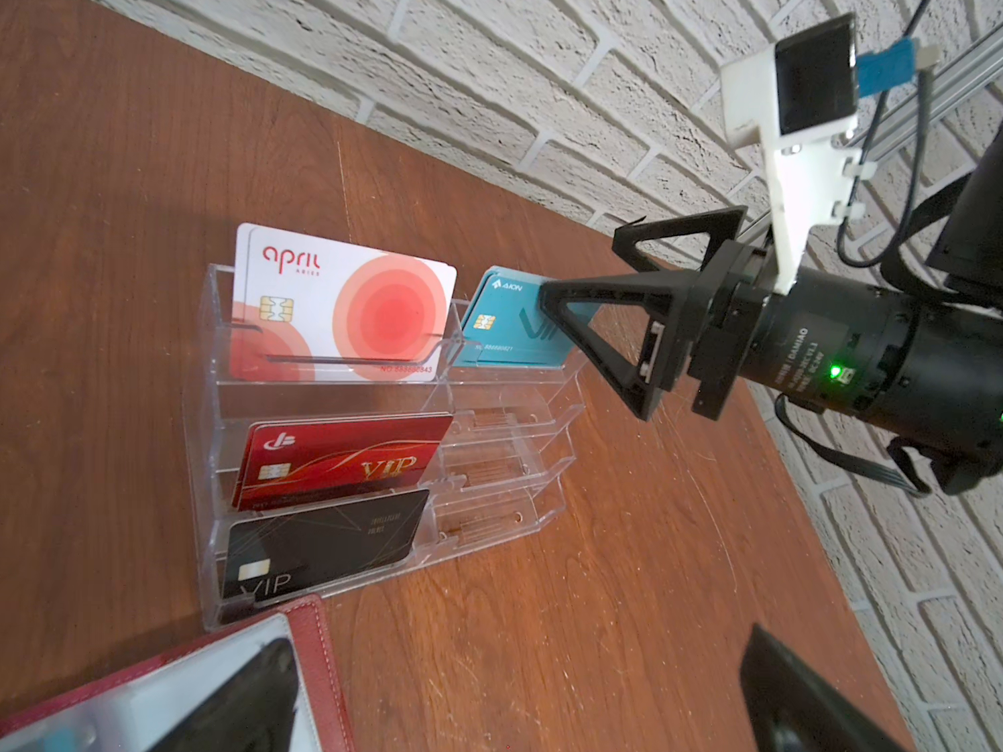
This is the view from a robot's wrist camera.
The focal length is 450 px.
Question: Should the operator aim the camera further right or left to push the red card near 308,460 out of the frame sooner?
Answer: right

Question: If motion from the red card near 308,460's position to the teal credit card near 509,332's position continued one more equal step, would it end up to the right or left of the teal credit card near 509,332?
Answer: right

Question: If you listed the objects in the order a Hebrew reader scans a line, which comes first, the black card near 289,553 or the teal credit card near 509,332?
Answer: the teal credit card

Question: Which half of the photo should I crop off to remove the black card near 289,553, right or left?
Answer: left

